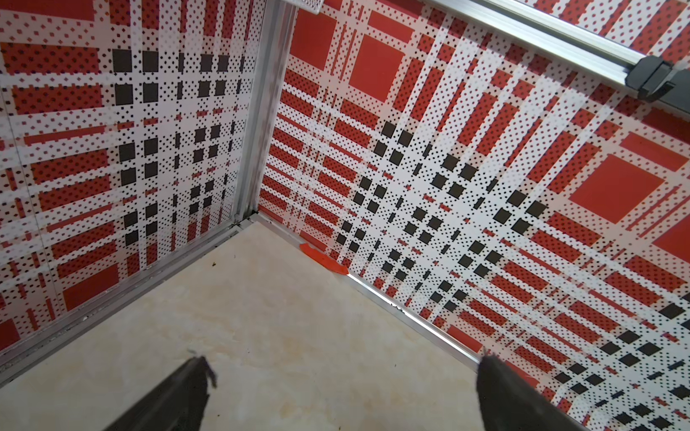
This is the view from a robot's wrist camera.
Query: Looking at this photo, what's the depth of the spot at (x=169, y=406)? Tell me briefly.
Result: 7.8 centimetres.
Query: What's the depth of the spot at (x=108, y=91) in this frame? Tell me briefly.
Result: Estimated at 29.8 centimetres.
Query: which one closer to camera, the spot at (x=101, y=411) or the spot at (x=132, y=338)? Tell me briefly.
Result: The spot at (x=101, y=411), by the look of it.
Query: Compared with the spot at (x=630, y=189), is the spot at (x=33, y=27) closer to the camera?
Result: yes
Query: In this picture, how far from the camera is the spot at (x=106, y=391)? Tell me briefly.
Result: Somewhere near 30.6 centimetres.
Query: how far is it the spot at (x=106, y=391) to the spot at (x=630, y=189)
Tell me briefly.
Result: Roughly 67.1 centimetres.
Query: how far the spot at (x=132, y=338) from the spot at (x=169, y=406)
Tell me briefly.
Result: About 36.1 centimetres apart.
